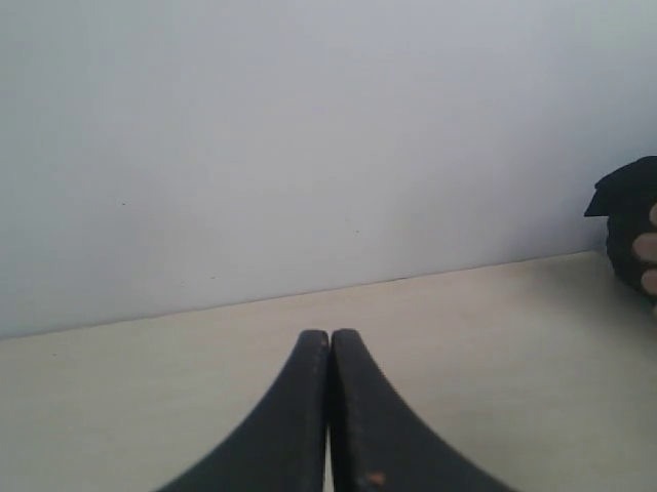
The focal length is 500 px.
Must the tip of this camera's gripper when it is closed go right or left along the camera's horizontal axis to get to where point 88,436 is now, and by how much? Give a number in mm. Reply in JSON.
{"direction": "left", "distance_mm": 223}

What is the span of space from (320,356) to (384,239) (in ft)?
2.014

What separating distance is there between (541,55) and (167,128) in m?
0.473

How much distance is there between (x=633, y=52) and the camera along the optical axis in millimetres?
655

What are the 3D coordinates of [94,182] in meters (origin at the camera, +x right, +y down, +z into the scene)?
(-0.286, -0.054, 0.629)

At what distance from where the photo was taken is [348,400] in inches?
3.38

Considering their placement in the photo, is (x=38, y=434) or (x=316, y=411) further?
(x=38, y=434)

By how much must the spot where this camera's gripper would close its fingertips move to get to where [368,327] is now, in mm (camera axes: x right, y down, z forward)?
(50, 90, 491)

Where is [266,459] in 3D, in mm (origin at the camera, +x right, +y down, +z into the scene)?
(-8, 31, 67)

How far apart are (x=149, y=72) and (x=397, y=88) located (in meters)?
0.297

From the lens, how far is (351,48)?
23.93 inches

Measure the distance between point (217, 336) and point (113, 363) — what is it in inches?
4.76

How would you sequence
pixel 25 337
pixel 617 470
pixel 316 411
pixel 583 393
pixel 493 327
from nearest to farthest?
1. pixel 316 411
2. pixel 617 470
3. pixel 583 393
4. pixel 493 327
5. pixel 25 337

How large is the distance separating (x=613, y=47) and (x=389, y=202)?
342 mm

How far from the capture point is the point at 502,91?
0.651m

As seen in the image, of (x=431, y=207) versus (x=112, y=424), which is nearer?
(x=112, y=424)

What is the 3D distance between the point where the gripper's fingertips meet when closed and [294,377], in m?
0.029

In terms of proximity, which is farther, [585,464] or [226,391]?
[226,391]

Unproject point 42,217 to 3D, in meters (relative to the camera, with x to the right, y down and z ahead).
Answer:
(-0.355, -0.011, 0.638)

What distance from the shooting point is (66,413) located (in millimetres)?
516

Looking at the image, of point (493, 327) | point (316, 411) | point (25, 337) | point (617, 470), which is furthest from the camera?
point (25, 337)

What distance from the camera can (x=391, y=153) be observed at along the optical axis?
66.3 cm

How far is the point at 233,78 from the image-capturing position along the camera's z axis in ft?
1.980

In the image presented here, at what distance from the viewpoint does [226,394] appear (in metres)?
0.517

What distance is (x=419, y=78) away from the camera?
0.632 m

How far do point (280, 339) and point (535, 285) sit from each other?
340mm

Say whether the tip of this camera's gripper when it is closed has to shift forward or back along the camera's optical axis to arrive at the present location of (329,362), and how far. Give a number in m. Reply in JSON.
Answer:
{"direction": "back", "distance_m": 0.021}
